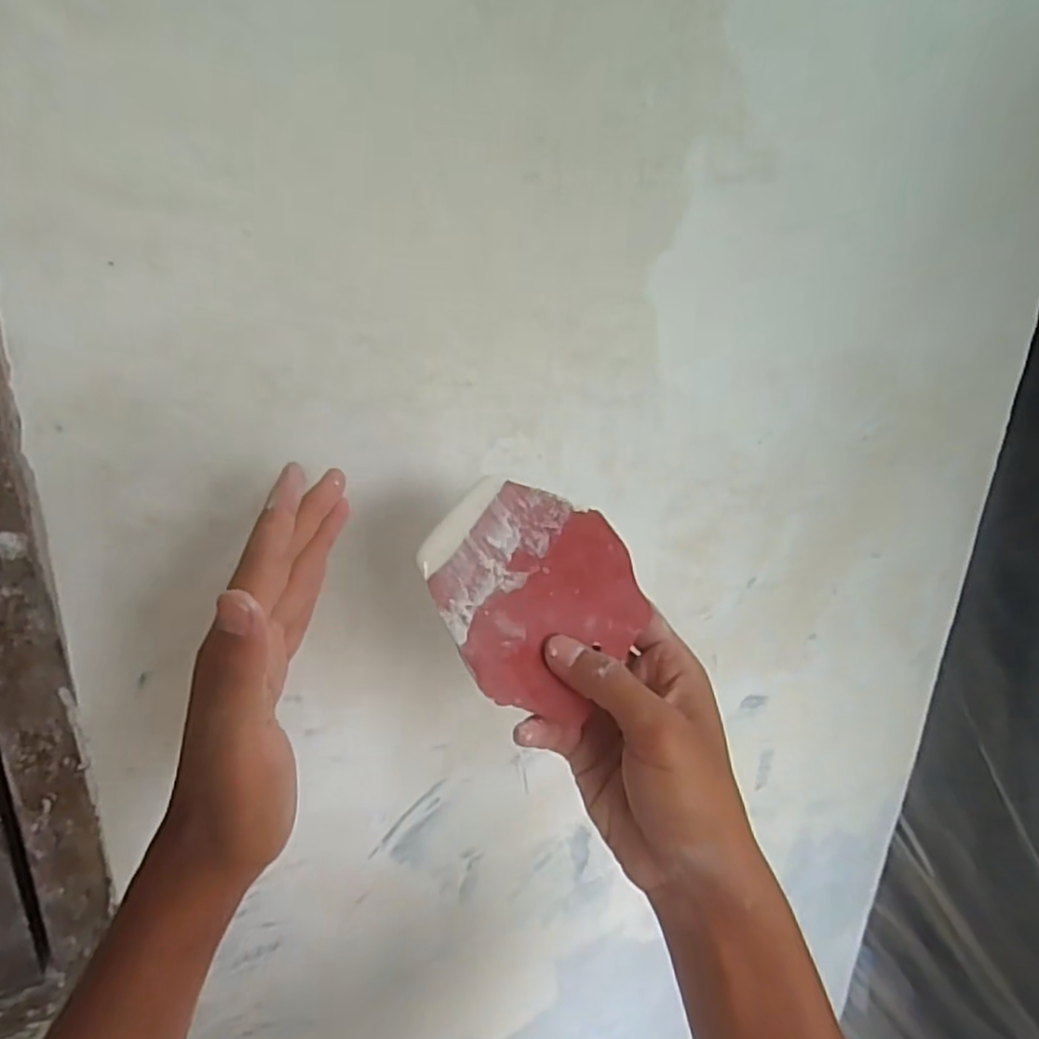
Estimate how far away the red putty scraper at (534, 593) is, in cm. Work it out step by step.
Edges: (436, 527), (628, 656)
Physical size: about 10.5 cm
Size in pixels = sqrt((628 - 436)^2 + (656 - 527)^2) = 231 px
Focal length: about 690 px
Depth = focal length * physical size / size in pixels = 690 * 10.5 / 231 = 31.4 cm
